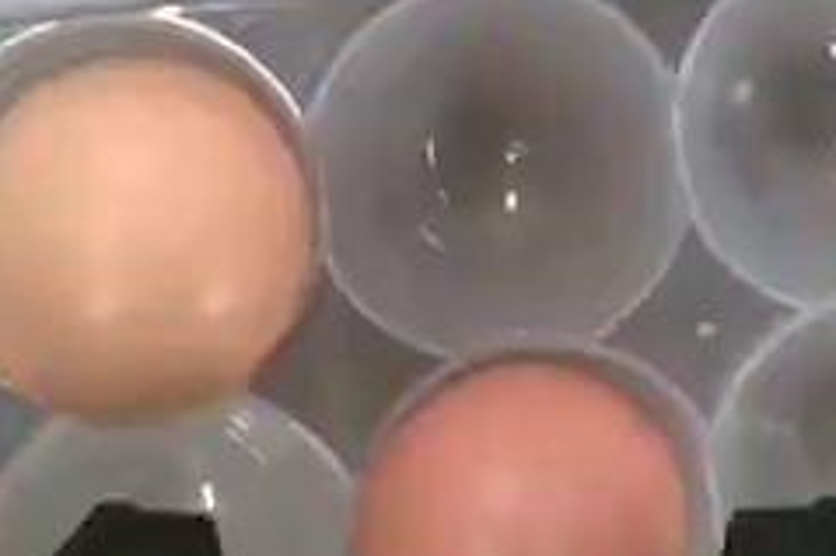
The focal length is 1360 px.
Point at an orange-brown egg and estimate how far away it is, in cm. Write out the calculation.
Location: (131, 225)
Opposite edges: (132, 57), (132, 421)
Span in the image = 421 − 57 = 364 px
Physical span ≈ 4.2 cm
Depth = focal length × physical span / span in the image = 1360 × 4.2 / 364 = 15.7 cm
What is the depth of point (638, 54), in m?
0.175
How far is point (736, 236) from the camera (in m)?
0.181
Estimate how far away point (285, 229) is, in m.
0.154
